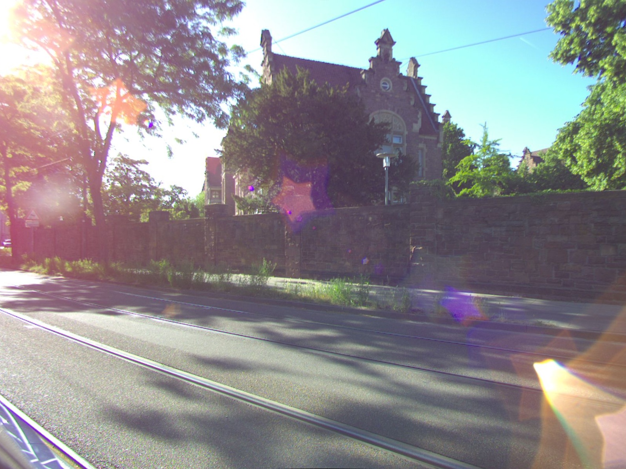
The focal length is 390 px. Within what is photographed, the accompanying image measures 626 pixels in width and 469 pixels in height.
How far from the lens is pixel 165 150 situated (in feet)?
65.9

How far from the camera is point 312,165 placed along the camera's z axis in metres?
17.6

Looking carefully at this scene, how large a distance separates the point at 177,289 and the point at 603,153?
50.8ft

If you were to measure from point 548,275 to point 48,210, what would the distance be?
138 ft

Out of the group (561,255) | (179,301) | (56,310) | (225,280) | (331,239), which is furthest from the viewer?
(331,239)

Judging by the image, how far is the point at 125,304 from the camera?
32.4 ft

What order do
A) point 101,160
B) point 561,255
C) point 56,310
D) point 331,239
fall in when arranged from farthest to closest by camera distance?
1. point 101,160
2. point 331,239
3. point 56,310
4. point 561,255

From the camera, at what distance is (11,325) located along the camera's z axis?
23.8 ft

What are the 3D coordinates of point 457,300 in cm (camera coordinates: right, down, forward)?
(318, 141, 842)

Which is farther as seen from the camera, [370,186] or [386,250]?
[370,186]

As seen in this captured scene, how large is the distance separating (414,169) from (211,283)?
40.1 feet

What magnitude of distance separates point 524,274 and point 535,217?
1.29 meters

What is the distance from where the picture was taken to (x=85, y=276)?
52.0 feet

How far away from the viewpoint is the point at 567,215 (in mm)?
8282

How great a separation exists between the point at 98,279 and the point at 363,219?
1057 cm

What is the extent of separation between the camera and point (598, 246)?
788cm

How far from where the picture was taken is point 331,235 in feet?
40.8

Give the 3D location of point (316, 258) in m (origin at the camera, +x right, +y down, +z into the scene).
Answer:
(0.14, 0.77, 12.86)

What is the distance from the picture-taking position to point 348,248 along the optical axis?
1200 centimetres

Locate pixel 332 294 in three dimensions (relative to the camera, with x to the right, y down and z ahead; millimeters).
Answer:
(449, 1308, 8795)

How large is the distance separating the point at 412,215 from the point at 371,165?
25.5 ft

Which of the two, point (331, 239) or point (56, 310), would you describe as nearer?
point (56, 310)

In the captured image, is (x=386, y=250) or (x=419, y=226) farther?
(x=386, y=250)
